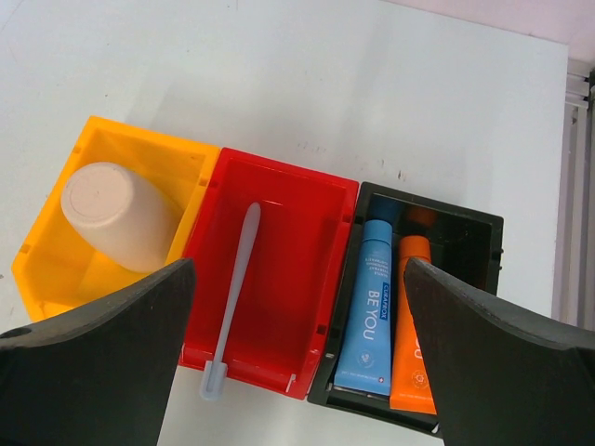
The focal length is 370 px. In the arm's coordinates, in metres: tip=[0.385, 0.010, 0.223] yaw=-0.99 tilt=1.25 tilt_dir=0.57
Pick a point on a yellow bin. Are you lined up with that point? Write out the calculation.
Yellow bin: pixel (60, 274)
Where the gripper would land if it went straight down: (293, 321)
Gap right in the picture ≈ -0.203 m
Gap up in the picture ≈ 0.035 m
Picture right, in the arm's axes = (cos(yaw), sin(yaw)) = (cos(-0.99), sin(-0.99)) = (0.549, -0.836)
Picture up, in the arm's axes = (-sin(yaw), cos(yaw)) = (0.836, 0.549)
Move = gap right × picture right + gap up × picture up = -0.203 × (0.549, -0.836) + 0.035 × (0.836, 0.549) = (-0.082, 0.189) m
Target = tip + move = (0.385, 0.010) + (-0.082, 0.189) = (0.303, 0.199) m
Length of the move = √((-0.082)² + 0.189²) = 0.206 m
Lined up (within 0.02 m)? 0.206 ≥ 0.02, so no
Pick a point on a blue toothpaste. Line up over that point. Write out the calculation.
Blue toothpaste: pixel (364, 360)
Where the gripper would land if it went straight down: (293, 321)
Gap right in the picture ≈ 0.057 m
Gap up in the picture ≈ -0.035 m
Picture right, in the arm's axes = (cos(yaw), sin(yaw)) = (cos(-0.99), sin(-0.99)) = (0.549, -0.836)
Picture up, in the arm's axes = (-sin(yaw), cos(yaw)) = (0.836, 0.549)
Move = gap right × picture right + gap up × picture up = 0.057 × (0.549, -0.836) + (-0.035) × (0.836, 0.549) = (0.002, -0.067) m
Target = tip + move = (0.385, 0.010) + (0.002, -0.067) = (0.387, -0.057) m
Length of the move = √(0.002² + (-0.067)²) = 0.067 m
Lined up to begin with (within 0.02 m)? 0.067 ≥ 0.02, so no
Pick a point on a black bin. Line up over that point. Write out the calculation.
Black bin: pixel (466, 236)
Where the gripper would land if it went straight down: (293, 321)
Gap right in the picture ≈ 0.153 m
Gap up in the picture ≈ 0.067 m
Picture right, in the arm's axes = (cos(yaw), sin(yaw)) = (cos(-0.99), sin(-0.99)) = (0.549, -0.836)
Picture up, in the arm's axes = (-sin(yaw), cos(yaw)) = (0.836, 0.549)
Move = gap right × picture right + gap up × picture up = 0.153 × (0.549, -0.836) + 0.067 × (0.836, 0.549) = (0.140, -0.091) m
Target = tip + move = (0.385, 0.010) + (0.140, -0.091) = (0.525, -0.081) m
Length of the move = √(0.140² + (-0.091)²) = 0.167 m
Lined up to begin with (within 0.02 m)? 0.167 ≥ 0.02, so no
